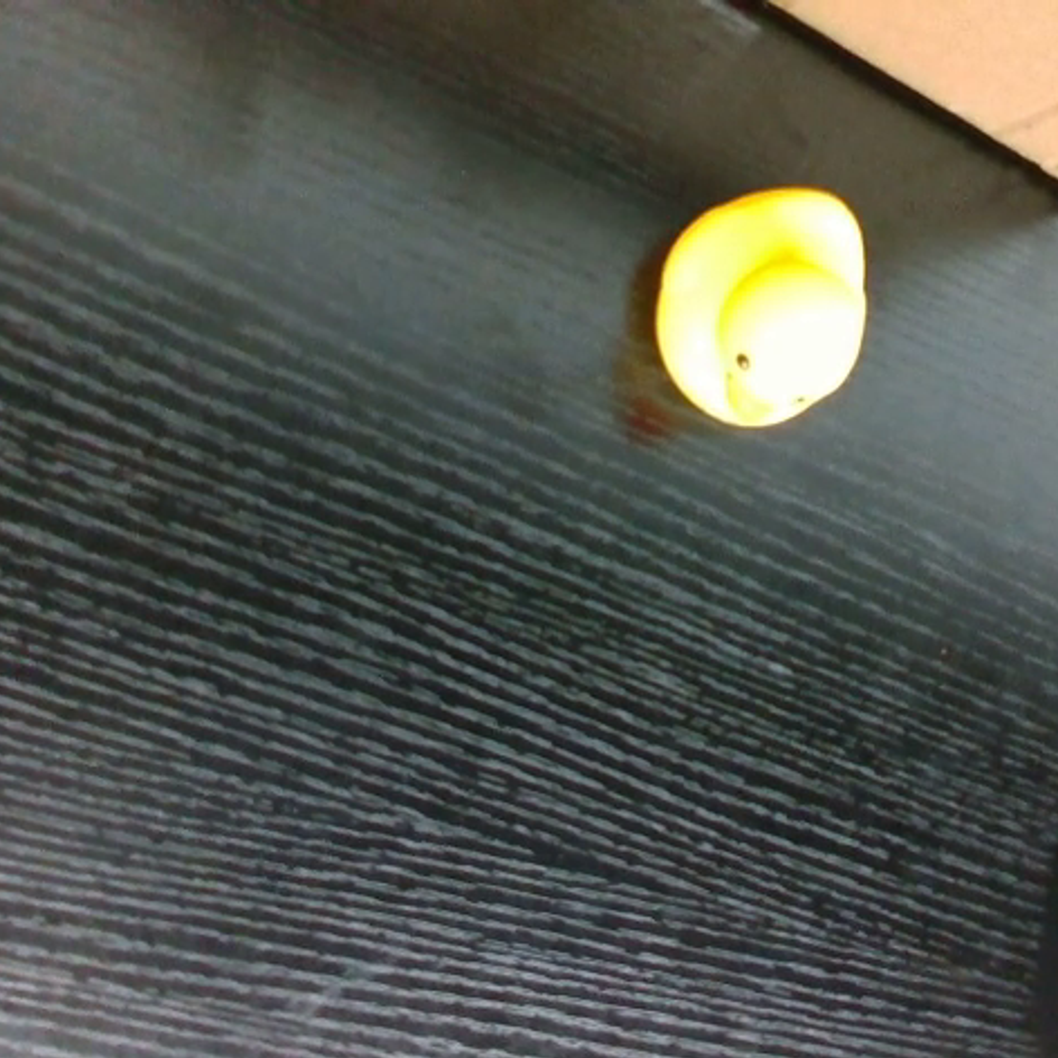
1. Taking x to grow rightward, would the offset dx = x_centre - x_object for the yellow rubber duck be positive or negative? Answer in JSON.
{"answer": "negative"}
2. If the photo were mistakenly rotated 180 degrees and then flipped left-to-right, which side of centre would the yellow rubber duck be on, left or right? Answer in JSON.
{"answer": "right"}
